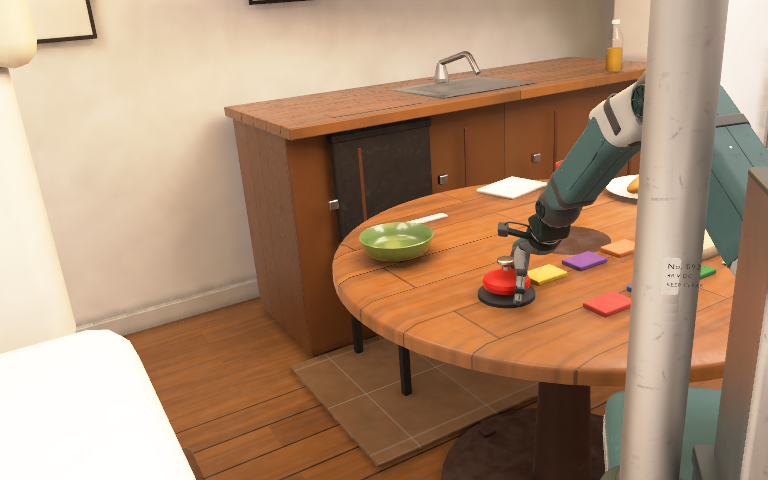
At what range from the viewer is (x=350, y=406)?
2.257 m

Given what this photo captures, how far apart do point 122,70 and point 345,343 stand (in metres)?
1.425

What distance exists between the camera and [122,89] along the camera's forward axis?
2.672m

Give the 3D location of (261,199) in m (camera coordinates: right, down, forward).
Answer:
(-0.501, -0.166, 2.685)

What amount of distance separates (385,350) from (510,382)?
524 millimetres

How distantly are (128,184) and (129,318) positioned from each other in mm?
597

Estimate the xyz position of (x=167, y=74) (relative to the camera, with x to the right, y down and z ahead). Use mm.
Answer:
(-905, -692, 2744)

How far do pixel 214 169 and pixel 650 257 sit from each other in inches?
103.71

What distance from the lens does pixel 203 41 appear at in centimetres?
278.0

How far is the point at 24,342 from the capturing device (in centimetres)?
137.6

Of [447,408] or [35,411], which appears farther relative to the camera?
[447,408]

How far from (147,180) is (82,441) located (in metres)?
2.068

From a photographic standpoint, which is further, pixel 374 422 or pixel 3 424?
pixel 374 422

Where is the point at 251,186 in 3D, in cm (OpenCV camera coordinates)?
(-55.8, -22.5, 276.4)

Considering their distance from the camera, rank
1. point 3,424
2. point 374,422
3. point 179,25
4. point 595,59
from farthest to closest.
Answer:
point 595,59
point 179,25
point 374,422
point 3,424

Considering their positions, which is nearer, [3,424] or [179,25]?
[3,424]

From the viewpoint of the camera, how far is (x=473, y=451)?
1980 mm

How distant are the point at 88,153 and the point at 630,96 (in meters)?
2.383

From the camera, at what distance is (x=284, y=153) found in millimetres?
2326

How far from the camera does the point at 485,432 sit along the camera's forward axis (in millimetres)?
2038

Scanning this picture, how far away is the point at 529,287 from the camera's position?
52.74 inches

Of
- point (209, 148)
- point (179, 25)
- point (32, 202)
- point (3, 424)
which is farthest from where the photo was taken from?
point (209, 148)

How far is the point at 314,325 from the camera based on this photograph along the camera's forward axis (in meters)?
2.552
